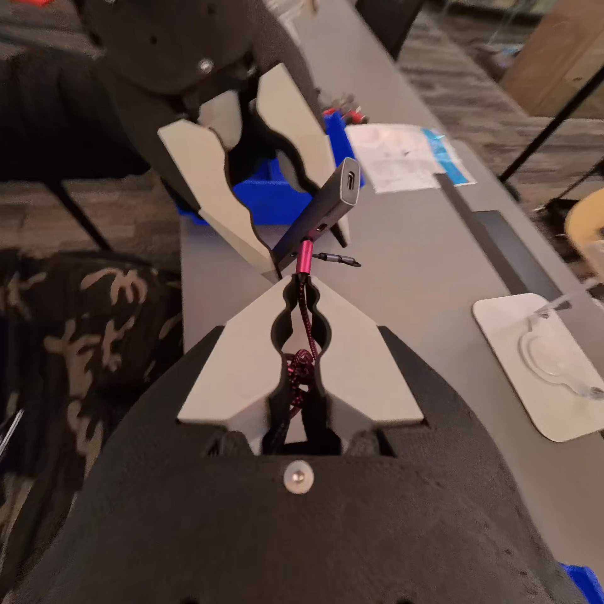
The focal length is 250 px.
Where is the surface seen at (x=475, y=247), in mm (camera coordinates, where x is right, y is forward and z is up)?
(357, 523, 112)

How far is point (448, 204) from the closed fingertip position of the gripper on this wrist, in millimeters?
576

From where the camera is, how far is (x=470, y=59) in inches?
118.32

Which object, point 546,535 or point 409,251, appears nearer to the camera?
point 546,535

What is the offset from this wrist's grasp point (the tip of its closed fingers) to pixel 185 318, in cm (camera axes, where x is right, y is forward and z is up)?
(-16.8, 21.0, -3.8)

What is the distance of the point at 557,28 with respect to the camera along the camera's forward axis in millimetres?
2175

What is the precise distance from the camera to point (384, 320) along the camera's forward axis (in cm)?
41.1

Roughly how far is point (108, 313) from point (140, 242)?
3.275 ft

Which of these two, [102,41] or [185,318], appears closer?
[102,41]

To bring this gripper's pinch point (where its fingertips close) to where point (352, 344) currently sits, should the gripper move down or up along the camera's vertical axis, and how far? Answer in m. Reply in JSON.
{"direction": "down", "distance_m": 0.029}

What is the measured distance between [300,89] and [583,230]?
16.04 inches

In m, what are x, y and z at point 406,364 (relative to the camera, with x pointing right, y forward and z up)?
(0.033, 0.080, -0.020)

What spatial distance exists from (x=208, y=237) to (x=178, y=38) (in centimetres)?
33.1

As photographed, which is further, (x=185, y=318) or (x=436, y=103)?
(x=436, y=103)

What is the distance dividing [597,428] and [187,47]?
2.075ft

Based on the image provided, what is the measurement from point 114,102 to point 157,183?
5.088 feet

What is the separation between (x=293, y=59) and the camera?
13.4 cm

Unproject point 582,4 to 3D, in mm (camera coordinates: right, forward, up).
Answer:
(2225, 2013, 2360)

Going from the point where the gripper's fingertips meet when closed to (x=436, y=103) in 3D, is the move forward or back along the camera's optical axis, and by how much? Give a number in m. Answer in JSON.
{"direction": "forward", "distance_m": 2.203}

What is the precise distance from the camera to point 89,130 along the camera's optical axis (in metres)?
0.21

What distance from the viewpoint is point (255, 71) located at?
0.14m

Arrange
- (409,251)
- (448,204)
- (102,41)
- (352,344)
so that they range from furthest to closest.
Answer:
(448,204) > (409,251) > (102,41) > (352,344)

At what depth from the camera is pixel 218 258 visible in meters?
0.42

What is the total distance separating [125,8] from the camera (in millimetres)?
112

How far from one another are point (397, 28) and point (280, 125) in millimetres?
1549

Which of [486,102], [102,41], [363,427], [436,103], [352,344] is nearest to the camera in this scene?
[363,427]

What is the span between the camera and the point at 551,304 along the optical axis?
405mm
